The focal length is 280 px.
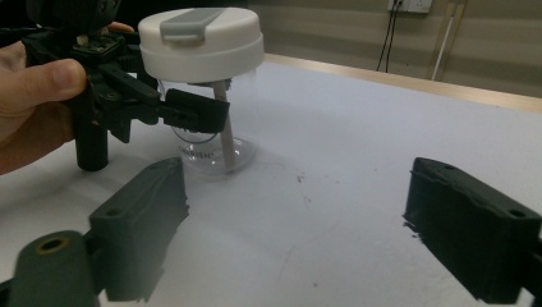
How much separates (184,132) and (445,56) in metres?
1.436

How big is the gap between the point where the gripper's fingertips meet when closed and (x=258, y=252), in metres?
0.079

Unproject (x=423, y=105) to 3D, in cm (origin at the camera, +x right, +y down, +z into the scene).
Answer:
(17.7, -5.5, 32.0)

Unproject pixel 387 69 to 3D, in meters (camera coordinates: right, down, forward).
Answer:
(0.593, -0.421, 1.398)

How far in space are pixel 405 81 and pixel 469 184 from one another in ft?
1.352

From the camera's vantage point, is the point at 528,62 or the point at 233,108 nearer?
the point at 233,108

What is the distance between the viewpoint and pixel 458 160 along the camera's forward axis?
9.27 inches

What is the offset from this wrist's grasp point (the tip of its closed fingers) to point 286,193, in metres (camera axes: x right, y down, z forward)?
(0.004, 0.024, 0.097)

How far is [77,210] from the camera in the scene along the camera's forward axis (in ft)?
0.664

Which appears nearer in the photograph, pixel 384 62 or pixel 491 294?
pixel 491 294

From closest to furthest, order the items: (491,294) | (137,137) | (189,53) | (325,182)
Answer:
(491,294), (189,53), (325,182), (137,137)

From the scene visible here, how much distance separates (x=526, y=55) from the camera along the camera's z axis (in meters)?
1.124

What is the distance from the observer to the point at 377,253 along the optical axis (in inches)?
6.47

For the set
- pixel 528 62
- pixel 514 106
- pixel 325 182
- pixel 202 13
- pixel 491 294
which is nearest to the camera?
pixel 491 294

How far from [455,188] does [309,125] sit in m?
0.218

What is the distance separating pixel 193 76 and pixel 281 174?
0.104 metres

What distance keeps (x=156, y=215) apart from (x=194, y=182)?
0.153 metres

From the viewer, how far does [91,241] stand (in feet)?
0.204

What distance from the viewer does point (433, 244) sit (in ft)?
0.271

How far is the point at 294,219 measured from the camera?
0.188 meters

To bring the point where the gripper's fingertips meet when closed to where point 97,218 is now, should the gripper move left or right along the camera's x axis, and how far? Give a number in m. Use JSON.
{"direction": "left", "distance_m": 0.047}

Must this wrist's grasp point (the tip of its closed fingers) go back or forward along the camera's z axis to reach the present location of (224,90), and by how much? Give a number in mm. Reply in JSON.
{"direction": "forward", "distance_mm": 65}

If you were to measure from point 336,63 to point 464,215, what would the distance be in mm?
1531

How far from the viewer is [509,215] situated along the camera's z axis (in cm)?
6.2

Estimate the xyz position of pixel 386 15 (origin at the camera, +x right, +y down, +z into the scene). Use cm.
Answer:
(53.5, -63.2, 127.3)

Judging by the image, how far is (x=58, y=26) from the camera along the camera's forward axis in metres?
0.171

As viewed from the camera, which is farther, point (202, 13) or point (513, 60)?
point (513, 60)
